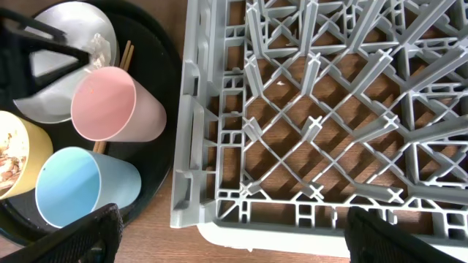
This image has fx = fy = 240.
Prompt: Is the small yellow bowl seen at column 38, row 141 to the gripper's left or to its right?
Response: left

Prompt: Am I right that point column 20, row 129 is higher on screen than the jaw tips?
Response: yes

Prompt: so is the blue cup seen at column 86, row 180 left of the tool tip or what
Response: yes

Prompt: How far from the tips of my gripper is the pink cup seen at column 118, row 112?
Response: 9 inches

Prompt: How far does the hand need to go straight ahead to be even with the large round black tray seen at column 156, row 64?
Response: 11 inches

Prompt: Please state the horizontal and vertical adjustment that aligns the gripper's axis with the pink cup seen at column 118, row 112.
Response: 5 inches left and 1 inch down

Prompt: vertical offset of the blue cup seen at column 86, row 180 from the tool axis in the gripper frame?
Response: 4 inches down

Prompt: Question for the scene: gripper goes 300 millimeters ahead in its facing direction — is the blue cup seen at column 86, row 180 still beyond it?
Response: no

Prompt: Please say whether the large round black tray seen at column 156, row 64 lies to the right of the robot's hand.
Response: no

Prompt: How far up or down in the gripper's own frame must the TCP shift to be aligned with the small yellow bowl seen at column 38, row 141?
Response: 3 inches down

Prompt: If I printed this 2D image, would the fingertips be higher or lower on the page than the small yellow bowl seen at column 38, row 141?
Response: lower

